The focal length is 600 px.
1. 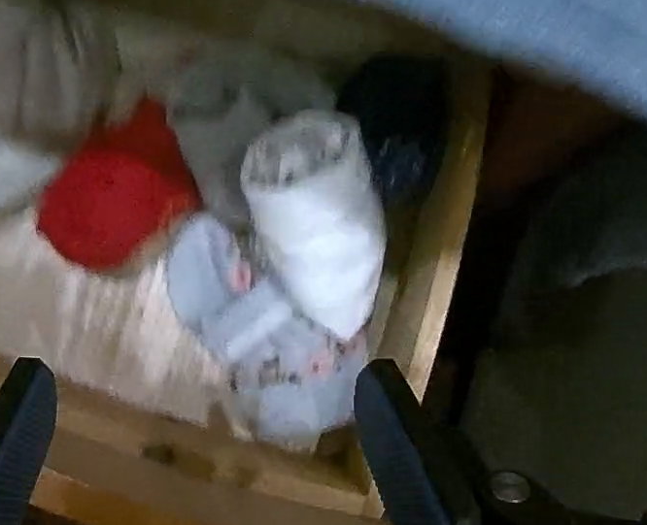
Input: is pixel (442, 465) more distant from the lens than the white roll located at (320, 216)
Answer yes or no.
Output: no
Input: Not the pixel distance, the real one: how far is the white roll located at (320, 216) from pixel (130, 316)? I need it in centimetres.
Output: 13.5 cm
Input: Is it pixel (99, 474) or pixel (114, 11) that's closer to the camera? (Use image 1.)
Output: pixel (99, 474)
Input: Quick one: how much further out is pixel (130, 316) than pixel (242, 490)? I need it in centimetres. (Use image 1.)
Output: 5.5 cm
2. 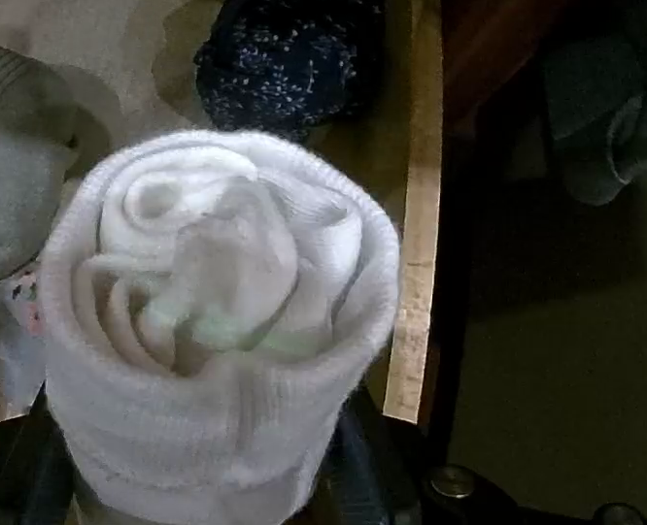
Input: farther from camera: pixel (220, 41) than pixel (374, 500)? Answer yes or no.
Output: yes
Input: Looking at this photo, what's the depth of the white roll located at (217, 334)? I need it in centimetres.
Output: 7.7 cm
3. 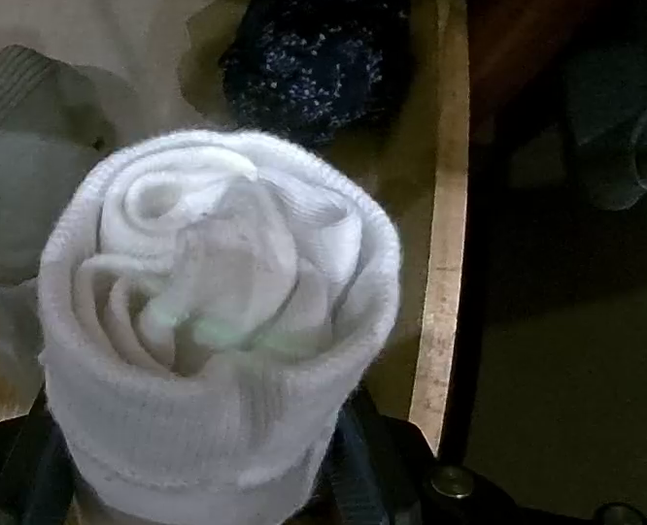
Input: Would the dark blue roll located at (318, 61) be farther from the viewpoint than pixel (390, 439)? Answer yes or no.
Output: yes
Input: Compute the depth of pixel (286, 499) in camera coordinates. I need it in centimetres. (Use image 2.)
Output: 9.2 cm
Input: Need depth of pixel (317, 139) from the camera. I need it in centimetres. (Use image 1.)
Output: 26.7 cm
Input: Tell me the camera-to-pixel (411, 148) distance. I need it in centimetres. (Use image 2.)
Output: 16.4 cm
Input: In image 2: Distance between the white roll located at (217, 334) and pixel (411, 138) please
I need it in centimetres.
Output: 10.5 cm
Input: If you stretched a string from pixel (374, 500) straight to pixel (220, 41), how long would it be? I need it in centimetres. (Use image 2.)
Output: 15.9 cm
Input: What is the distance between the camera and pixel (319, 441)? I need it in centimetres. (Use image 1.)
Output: 31.7 cm
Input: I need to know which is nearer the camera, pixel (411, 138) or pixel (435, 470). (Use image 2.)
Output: pixel (435, 470)
